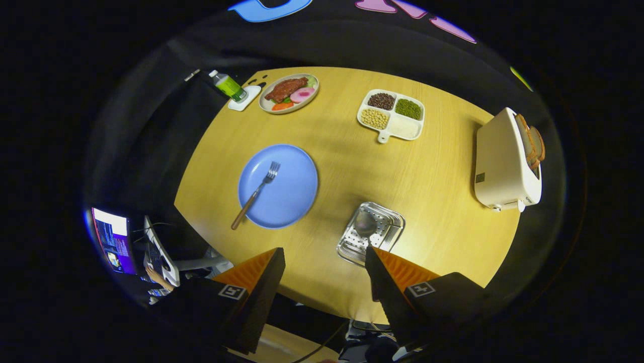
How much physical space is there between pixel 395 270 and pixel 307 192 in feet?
0.871

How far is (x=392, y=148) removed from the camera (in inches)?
13.03

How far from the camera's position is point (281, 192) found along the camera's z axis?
1.163ft

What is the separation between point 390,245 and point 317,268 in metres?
0.152

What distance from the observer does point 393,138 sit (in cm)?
33.7

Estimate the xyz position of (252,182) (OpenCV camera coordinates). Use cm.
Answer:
(-17.9, -1.5, 37.7)

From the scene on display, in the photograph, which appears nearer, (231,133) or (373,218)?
(373,218)

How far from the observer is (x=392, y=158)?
0.325 metres

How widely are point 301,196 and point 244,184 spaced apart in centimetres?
15.7

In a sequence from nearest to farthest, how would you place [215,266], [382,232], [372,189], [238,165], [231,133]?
1. [382,232]
2. [372,189]
3. [238,165]
4. [231,133]
5. [215,266]

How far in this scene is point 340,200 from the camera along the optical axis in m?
0.325

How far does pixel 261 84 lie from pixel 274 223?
60.6cm

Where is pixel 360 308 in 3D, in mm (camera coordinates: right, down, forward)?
(74, 291, 253)

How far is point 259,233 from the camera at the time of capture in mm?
347

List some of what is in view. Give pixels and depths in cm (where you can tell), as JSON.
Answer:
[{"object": "coaster", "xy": [245, 98], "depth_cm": 48.2}, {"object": "fork", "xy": [255, 194], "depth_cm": 35.6}, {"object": "blue plate", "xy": [294, 194], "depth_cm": 34.6}, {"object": "toaster", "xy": [505, 163]}, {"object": "bottle", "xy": [228, 85], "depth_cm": 38.7}, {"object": "spoon", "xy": [366, 223], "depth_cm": 29.3}]

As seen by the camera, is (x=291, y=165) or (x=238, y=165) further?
(x=238, y=165)

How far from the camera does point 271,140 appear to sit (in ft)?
1.333

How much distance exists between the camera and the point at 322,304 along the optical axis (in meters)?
0.273
